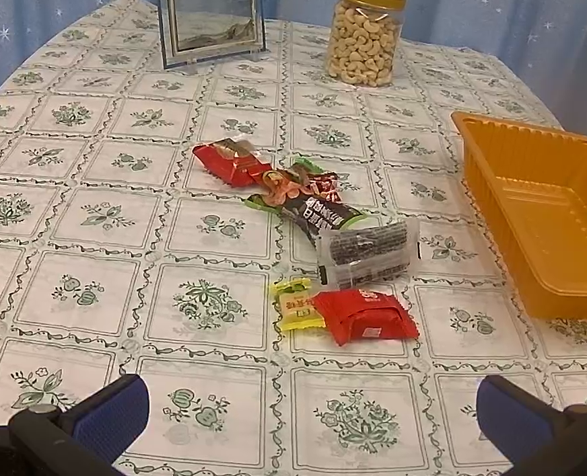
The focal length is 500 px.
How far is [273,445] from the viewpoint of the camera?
28.1 cm

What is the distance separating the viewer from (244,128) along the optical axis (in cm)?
55.0

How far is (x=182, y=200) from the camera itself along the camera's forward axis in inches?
17.55

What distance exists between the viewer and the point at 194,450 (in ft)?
0.89

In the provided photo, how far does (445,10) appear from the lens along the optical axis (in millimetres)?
909

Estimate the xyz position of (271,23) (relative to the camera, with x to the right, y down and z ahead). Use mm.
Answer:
(-43, -398, 872)

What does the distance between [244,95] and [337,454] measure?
1.504ft

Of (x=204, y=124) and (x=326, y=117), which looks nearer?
(x=204, y=124)

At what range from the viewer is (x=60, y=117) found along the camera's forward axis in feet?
1.74

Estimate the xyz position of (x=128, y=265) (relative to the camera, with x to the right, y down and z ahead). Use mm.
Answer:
(-128, 21, 375)

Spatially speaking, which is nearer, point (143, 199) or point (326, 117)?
point (143, 199)

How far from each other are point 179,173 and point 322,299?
0.21 metres

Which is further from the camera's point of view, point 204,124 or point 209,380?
point 204,124

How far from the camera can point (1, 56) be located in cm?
92.9

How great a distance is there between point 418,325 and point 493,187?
0.475 ft

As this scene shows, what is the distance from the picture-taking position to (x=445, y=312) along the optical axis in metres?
0.38

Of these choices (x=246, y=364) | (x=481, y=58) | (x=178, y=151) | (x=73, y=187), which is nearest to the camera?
(x=246, y=364)

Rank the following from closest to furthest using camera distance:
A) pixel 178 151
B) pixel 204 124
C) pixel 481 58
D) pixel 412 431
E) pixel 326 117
pixel 412 431 < pixel 178 151 < pixel 204 124 < pixel 326 117 < pixel 481 58

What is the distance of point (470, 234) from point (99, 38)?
627mm

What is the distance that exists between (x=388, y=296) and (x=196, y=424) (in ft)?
0.56

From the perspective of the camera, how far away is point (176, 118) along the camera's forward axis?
1.808 feet

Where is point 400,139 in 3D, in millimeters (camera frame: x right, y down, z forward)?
(125, -117, 578)

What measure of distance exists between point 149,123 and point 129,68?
16.1 centimetres
